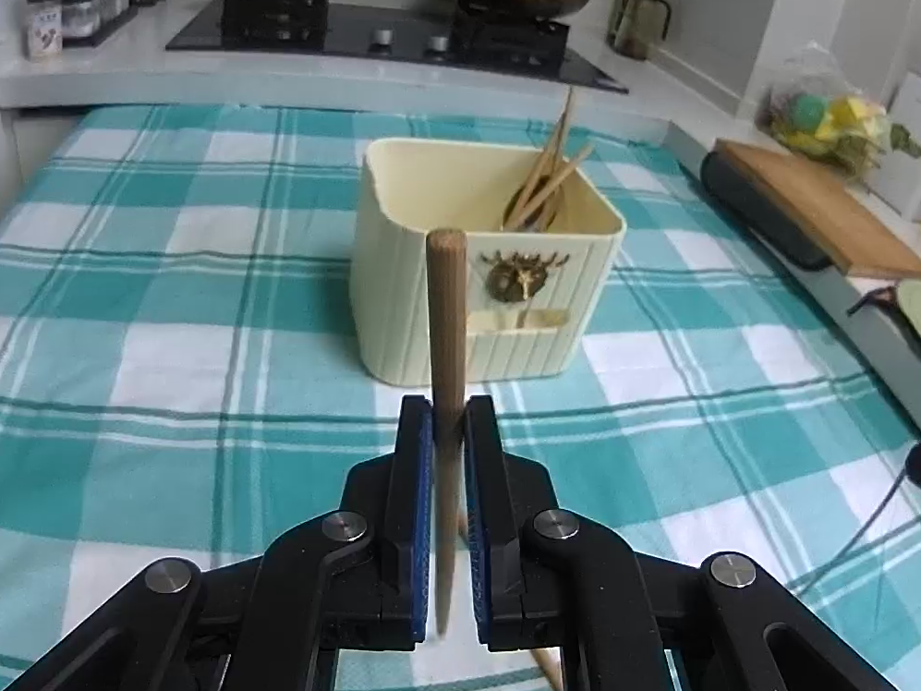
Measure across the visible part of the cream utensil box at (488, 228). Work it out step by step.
Real size ~ 17.8 cm
Edges: (479, 381), (494, 145)
Size in the image = sqrt((494 - 479)**2 + (381 - 145)**2) = 236 px
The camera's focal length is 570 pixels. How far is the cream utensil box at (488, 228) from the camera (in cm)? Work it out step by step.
Depth = focal length * real size / size in the image = 570 * 17.8 / 236 = 43.0 cm
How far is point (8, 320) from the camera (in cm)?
34.2
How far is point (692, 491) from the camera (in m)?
0.340
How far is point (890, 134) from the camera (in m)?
0.775
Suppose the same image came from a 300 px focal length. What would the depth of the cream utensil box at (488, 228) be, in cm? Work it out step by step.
Depth = focal length * real size / size in the image = 300 * 17.8 / 236 = 22.6 cm
